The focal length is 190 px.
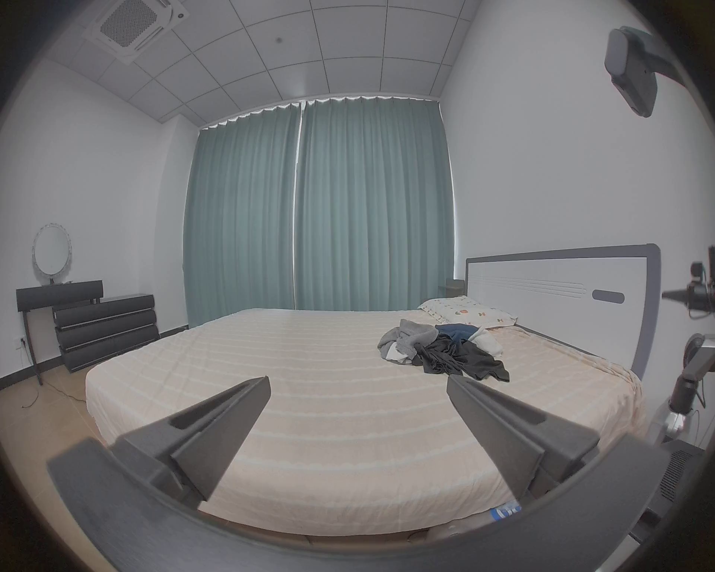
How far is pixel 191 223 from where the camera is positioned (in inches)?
78.43

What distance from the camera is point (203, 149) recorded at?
189.5 cm

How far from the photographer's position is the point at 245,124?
6.094 ft

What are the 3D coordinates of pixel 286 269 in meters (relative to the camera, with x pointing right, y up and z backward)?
(-0.755, 0.179, -1.993)

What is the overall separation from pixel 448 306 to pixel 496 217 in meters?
0.74

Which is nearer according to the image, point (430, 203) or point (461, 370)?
point (461, 370)

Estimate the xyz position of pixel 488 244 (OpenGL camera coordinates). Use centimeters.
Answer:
(100.7, 31.2, -128.4)

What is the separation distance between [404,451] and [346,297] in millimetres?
1722

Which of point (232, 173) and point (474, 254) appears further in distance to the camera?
point (232, 173)

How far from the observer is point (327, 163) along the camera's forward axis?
6.160 feet

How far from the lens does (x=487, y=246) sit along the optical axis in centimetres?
130.6

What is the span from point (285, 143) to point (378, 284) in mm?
1960

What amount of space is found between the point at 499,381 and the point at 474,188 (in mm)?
1585

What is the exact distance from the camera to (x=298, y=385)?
1.770ft

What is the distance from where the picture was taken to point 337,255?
196.6 centimetres

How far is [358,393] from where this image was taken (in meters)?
0.51

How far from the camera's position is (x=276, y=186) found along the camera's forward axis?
6.292ft

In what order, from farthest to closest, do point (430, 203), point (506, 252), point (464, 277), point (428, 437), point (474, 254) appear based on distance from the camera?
1. point (430, 203)
2. point (464, 277)
3. point (474, 254)
4. point (506, 252)
5. point (428, 437)

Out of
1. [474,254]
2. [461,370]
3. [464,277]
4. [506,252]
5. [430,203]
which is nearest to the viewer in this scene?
[461,370]

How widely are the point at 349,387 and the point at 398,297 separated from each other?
152.1 cm

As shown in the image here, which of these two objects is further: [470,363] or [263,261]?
[263,261]

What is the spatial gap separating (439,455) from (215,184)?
9.973 ft

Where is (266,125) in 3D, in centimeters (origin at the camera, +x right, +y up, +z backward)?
(-114.0, 201.3, -185.2)
